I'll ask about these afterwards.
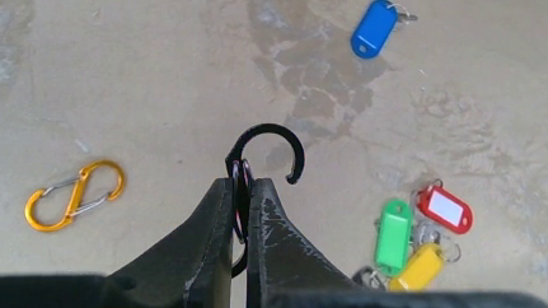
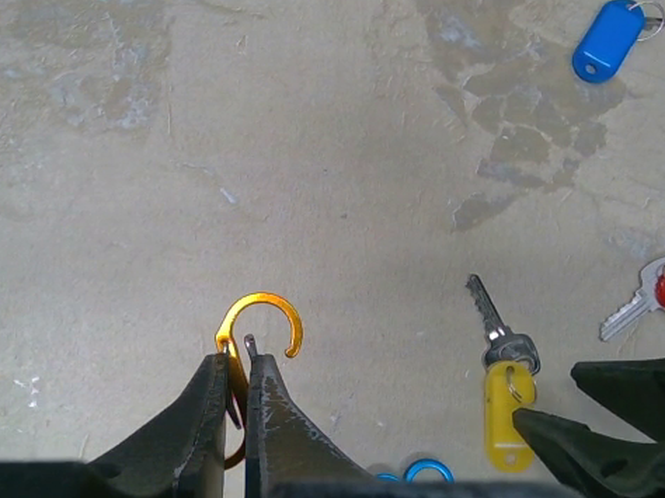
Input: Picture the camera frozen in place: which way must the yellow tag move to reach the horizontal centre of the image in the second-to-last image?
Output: Left.
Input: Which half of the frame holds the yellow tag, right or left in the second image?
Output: Right.
